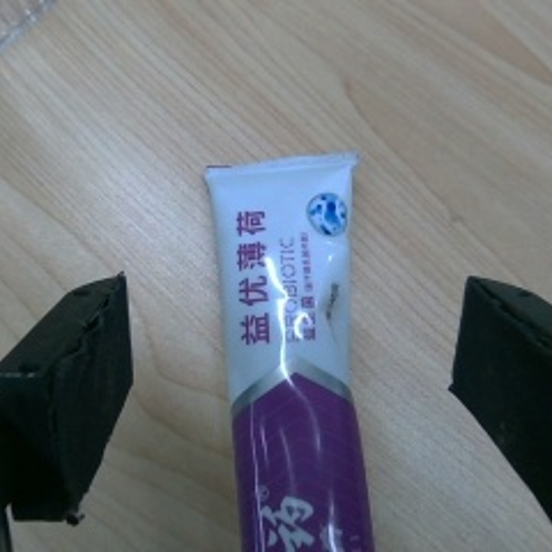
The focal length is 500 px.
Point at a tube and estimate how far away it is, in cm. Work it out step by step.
Location: (281, 201)
Edge pixels: (228, 357), (347, 352)
Size in pixels = √((347 − 228)² + (357 − 352)²) = 119 px
Actual size ≈ 3.2 cm
Depth = focal length × actual size ÷ size in pixels = 500 × 3.2 ÷ 119 = 13.4 cm
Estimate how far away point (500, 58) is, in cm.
17.4
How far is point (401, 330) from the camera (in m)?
0.153
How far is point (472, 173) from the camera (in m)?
0.164
